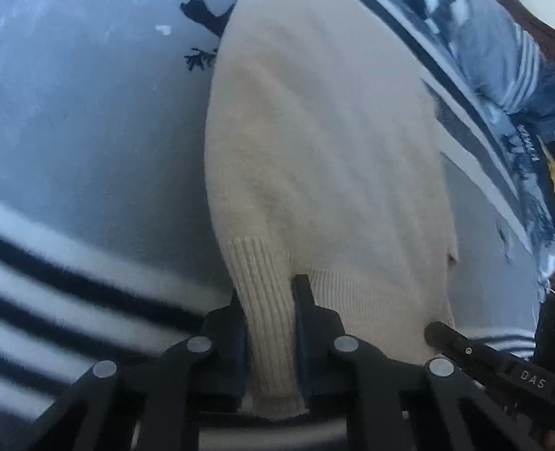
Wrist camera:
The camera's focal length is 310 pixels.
Does the surface at [517, 170] lie farther from the camera than the surface at [496, 156]? Yes or no?

yes

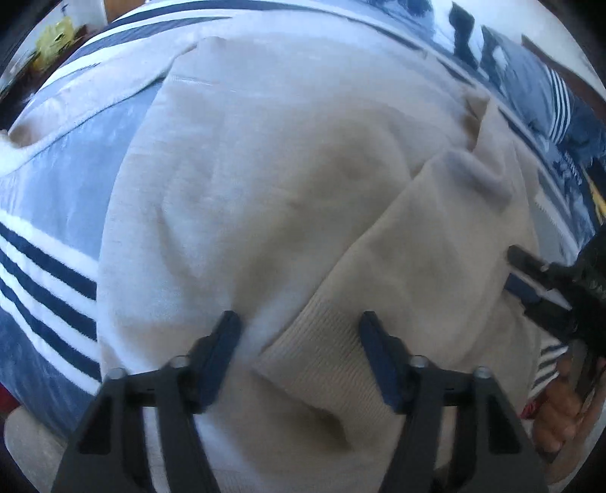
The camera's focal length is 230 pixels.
Does the surface at [242, 266] lie farther from the camera than the surface at [208, 68]? Yes or no?

no

